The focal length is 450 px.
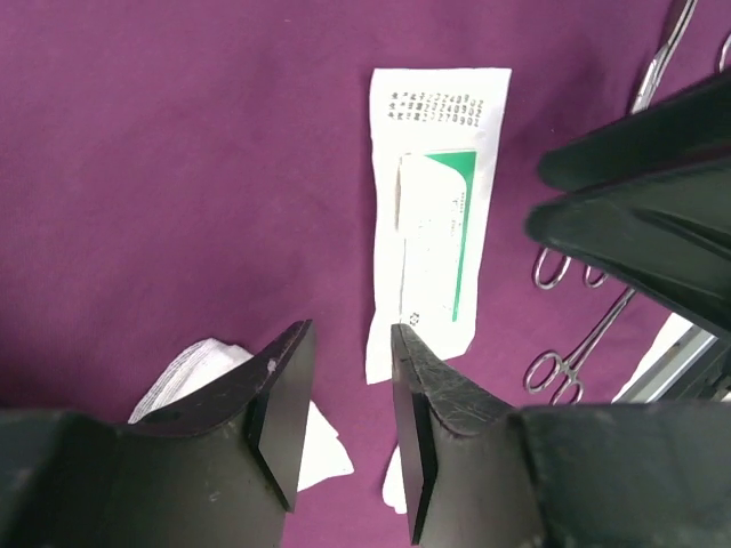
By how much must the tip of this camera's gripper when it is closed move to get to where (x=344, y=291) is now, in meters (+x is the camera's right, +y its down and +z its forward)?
(-0.004, -0.012, 0.031)

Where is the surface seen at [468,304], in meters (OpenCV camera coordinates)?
(0.048, 0.011, 0.214)

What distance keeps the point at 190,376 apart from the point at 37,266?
0.058 m

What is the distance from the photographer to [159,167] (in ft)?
0.440

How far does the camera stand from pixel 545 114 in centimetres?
19.5

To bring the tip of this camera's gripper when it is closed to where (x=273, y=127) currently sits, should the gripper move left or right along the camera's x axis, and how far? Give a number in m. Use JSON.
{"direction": "left", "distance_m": 0.025}

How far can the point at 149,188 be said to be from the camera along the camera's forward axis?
0.442ft

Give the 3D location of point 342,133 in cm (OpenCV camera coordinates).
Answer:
(-0.9, -5.2, 15.6)

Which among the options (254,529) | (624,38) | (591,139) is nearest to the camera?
(254,529)

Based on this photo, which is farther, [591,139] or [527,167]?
[527,167]

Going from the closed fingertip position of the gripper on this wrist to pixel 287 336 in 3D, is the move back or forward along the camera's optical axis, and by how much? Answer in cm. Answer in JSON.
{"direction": "back", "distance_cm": 2.3}

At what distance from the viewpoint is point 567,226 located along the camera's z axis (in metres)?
0.145

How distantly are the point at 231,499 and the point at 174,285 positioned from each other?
10.2 centimetres

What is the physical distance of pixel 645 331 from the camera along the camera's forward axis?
0.302 metres

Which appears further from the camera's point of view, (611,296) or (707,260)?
(611,296)

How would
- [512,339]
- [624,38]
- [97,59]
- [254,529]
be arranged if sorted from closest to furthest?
[254,529]
[97,59]
[624,38]
[512,339]

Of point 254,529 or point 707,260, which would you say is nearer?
point 254,529

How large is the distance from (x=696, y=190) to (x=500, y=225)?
0.089m

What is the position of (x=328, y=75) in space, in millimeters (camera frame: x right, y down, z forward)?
(-13, -67, 147)

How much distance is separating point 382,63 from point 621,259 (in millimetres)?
104

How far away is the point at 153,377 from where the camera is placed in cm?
15.7

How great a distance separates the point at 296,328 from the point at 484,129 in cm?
11.4

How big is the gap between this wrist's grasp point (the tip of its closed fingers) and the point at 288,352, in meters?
0.040

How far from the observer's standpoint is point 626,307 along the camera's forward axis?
0.282 metres

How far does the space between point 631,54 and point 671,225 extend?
119 millimetres

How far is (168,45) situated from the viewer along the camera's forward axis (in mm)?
124

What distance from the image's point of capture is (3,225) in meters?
0.122
